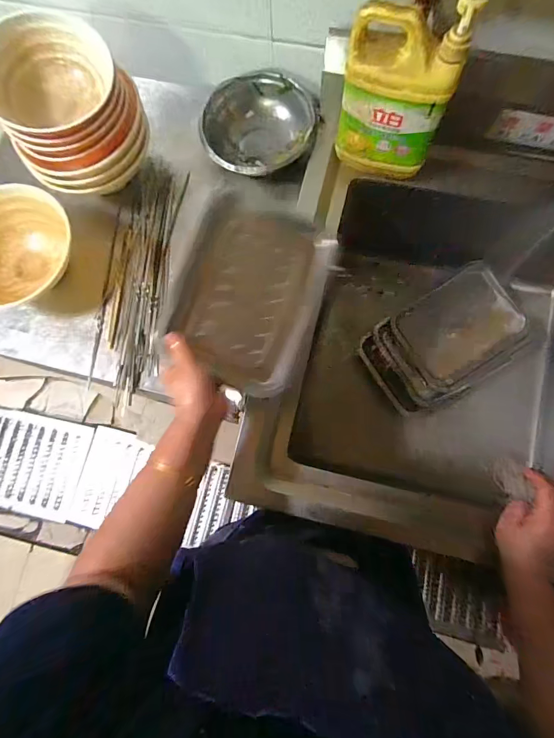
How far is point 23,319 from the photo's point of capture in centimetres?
67.1

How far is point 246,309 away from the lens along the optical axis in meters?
0.53

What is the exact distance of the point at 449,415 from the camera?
2.624 feet

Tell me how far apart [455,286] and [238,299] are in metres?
0.53

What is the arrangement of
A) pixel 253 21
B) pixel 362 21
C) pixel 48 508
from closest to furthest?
pixel 362 21 → pixel 253 21 → pixel 48 508

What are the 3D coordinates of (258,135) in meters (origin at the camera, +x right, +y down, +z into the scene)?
(-0.037, -0.457, 0.728)

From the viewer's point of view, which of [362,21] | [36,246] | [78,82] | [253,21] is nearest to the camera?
[362,21]

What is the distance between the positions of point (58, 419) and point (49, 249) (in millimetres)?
1099

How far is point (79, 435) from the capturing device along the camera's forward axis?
1.56 m

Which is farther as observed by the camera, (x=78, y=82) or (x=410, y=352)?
(x=410, y=352)

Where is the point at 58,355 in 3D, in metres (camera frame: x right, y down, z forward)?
(-0.385, -0.024, 0.655)

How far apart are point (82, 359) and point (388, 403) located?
62.8 centimetres

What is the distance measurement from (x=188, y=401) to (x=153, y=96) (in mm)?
718

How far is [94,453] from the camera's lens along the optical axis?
1.55 m

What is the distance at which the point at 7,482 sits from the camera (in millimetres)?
1538

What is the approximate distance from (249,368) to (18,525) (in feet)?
5.05

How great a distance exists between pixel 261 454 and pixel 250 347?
165 mm

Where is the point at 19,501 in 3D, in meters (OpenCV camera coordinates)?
(-1.046, 0.538, 1.513)

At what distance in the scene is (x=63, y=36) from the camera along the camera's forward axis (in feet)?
1.87

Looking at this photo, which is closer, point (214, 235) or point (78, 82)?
point (214, 235)

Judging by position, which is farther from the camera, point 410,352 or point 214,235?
point 410,352

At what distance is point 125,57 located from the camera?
765 mm

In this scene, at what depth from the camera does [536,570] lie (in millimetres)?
475
